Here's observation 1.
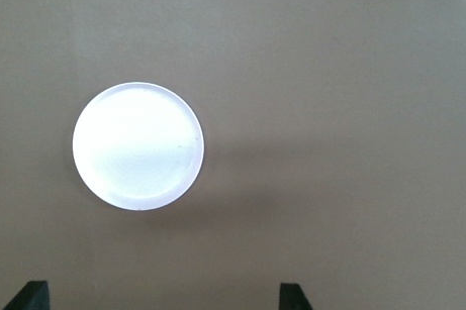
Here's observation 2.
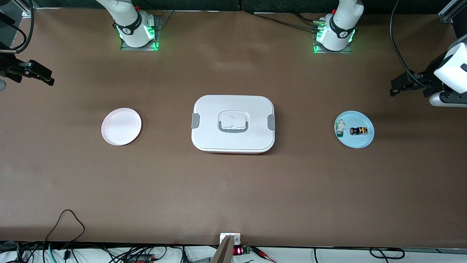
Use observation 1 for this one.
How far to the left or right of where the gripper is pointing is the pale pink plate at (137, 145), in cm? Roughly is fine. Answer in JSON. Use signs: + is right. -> {"right_cm": -7}
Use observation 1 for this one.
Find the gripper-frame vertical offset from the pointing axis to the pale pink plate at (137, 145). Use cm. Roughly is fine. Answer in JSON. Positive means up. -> {"up_cm": 2}
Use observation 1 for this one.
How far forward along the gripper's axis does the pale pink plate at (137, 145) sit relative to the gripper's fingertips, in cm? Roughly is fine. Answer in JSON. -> {"value_cm": 41}
